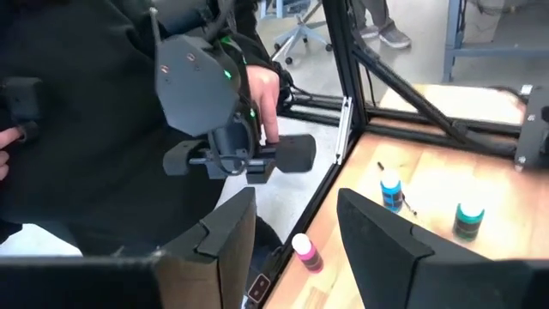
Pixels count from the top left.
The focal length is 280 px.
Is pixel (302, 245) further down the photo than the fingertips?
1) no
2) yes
2) yes
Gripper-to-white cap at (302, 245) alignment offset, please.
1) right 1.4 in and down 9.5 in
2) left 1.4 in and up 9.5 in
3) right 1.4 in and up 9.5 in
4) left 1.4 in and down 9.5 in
1) right 1.4 in and down 9.5 in
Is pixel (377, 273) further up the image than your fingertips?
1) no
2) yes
1) no
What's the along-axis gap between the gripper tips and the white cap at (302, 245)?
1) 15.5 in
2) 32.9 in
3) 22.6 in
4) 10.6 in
4) 10.6 in
